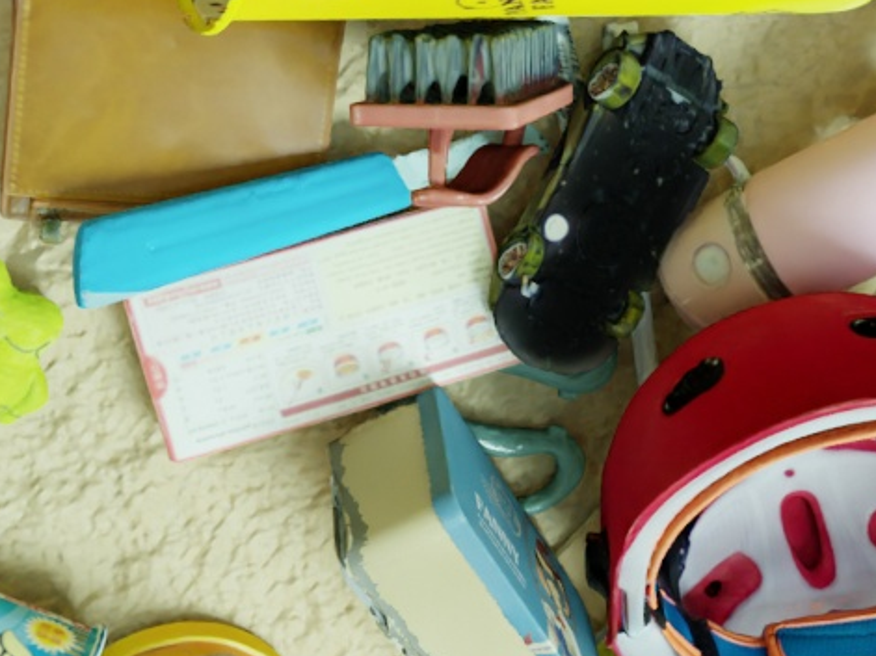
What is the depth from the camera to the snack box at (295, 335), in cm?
73.2
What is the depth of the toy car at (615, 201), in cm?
74.2
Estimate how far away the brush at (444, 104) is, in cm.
68.5
